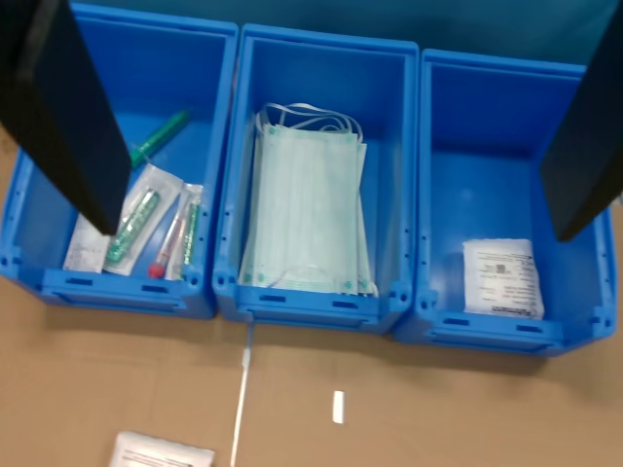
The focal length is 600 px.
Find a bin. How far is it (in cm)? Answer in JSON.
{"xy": [506, 136], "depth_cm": 60.4}
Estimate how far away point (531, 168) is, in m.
0.615
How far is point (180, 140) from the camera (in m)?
0.601
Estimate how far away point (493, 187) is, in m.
0.614
